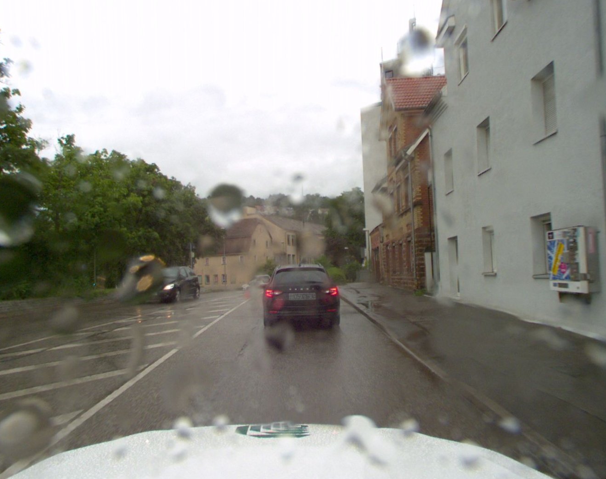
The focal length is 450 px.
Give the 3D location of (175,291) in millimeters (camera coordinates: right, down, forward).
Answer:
(-5529, 2231, 18671)

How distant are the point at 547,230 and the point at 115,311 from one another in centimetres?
1269

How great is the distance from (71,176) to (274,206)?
85.2 ft

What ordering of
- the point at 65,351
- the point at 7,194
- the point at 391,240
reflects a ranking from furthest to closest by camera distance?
the point at 391,240 → the point at 7,194 → the point at 65,351

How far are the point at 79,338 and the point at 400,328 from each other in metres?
6.65

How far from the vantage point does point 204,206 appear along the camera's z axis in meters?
47.6

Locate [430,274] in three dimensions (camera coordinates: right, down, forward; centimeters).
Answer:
(473, 134, 1741)

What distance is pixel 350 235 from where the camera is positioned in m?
76.9

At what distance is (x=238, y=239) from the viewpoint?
7454cm

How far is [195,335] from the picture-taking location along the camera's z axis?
9247 mm

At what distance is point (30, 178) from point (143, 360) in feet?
46.8

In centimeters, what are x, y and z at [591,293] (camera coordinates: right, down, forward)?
(452, 86, 749)

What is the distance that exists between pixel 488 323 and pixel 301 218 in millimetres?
36000

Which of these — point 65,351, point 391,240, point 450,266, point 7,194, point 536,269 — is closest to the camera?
point 65,351

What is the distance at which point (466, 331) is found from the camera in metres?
8.76

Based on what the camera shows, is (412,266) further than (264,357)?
Yes

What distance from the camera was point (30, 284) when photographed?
15.2 m

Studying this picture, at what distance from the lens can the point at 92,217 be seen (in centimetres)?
1837

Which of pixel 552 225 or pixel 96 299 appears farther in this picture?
pixel 96 299

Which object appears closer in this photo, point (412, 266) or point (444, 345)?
point (444, 345)

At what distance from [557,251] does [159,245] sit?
24570 millimetres

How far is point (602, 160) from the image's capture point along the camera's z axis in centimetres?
705

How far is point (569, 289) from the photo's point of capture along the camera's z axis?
24.9 ft
